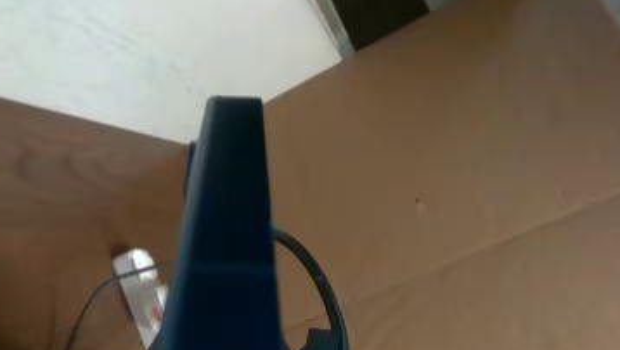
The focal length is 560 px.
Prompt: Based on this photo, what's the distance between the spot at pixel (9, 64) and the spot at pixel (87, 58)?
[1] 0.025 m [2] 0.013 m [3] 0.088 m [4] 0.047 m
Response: [3] 0.088 m

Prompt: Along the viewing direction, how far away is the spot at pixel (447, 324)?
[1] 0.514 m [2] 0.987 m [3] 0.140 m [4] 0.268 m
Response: [2] 0.987 m

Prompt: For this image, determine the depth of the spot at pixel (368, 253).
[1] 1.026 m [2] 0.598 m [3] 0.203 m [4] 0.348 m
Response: [1] 1.026 m

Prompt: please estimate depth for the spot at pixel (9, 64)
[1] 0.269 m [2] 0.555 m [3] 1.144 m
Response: [2] 0.555 m

